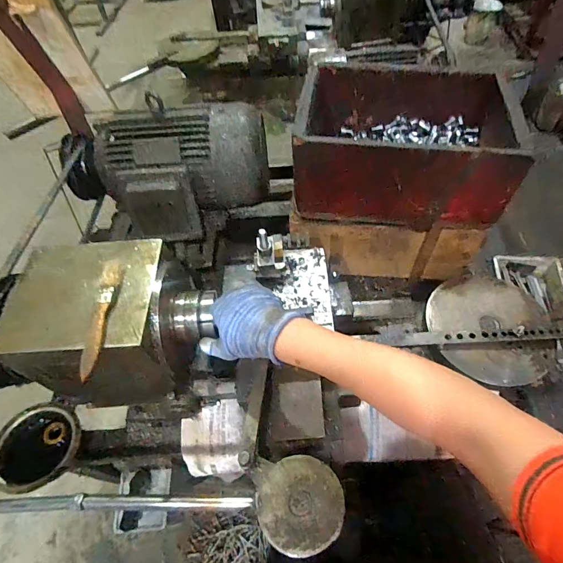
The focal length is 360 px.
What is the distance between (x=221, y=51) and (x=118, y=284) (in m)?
1.069

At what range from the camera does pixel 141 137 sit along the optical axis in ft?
2.183

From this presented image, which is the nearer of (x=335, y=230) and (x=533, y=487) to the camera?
(x=533, y=487)

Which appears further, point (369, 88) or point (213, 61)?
point (213, 61)

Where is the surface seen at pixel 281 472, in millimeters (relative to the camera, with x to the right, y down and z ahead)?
(1, 230, 431)

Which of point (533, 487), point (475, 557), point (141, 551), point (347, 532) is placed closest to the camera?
point (533, 487)

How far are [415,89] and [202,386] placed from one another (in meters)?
0.659

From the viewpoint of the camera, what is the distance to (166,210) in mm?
656

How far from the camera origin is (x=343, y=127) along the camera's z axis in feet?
2.403

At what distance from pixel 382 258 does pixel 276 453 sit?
16.75 inches

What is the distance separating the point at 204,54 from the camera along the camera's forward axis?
1203 millimetres

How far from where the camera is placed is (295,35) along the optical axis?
1.091m

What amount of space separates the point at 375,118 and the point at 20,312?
0.678 meters

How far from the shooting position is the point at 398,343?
1.736ft

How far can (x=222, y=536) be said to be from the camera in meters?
1.115

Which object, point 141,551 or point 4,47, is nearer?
point 4,47

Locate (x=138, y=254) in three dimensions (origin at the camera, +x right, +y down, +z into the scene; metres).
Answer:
(-0.182, -0.033, 0.478)

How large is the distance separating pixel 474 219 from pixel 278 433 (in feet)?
1.542

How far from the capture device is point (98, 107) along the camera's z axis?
2.771 ft

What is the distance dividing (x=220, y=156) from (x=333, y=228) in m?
0.240

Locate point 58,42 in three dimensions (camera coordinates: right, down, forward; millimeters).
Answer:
(-422, -451, 727)

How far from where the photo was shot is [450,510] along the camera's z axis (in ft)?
1.701

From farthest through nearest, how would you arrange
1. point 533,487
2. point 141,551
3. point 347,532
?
point 141,551
point 347,532
point 533,487
